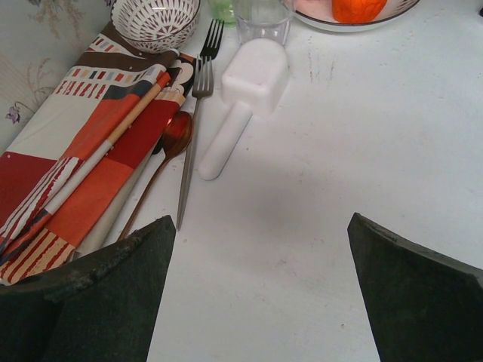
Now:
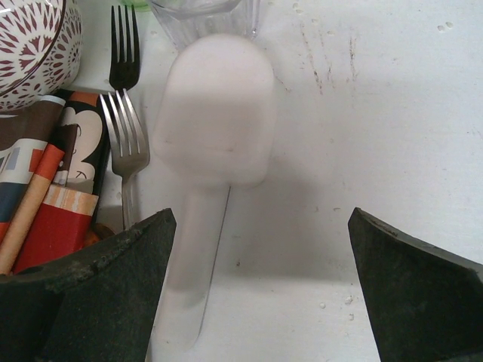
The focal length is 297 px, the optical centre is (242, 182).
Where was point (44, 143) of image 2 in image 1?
[165, 70]
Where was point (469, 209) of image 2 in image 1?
[372, 145]
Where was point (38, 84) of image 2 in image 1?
[173, 41]
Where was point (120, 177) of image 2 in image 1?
[195, 98]
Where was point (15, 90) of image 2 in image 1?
[164, 40]
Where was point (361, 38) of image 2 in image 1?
[339, 61]
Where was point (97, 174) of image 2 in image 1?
[184, 93]
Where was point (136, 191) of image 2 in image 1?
[201, 107]
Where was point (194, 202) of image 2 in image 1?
[233, 113]
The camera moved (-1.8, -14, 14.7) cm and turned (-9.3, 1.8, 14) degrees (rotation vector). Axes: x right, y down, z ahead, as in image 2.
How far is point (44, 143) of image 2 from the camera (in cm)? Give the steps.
Match in image 1: (165, 70)
Lens distortion: small
Without the rotation = (165, 70) rotated by (9.3, -1.8, -14) degrees = (116, 36)
Parallax in y = 36 - 143 = -107 px
Pixels from centre = 36 - 182 = -146 px
Depth = (focal length × move down - pixels from centre × move ahead) / parallax = (297 × (-14) - (-146) × 14.7) / (-107) = (-4158 - (-2146.2)) / (-107) = -2011.8 / (-107) = 18.8 cm
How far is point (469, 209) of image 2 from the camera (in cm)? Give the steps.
Match in image 1: (372, 145)
Lens distortion: small
Without the rotation = (372, 145) rotated by (9.3, -1.8, -14) degrees = (347, 65)
Parallax in y = 65 - 209 = -144 px
Pixels from centre = 65 - 182 = -117 px
Depth = (focal length × move down - pixels from centre × move ahead) / parallax = (297 × (-14) - (-117) × 14.7) / (-144) = (-4158 - (-1719.9)) / (-144) = -2438.1 / (-144) = 16.9 cm
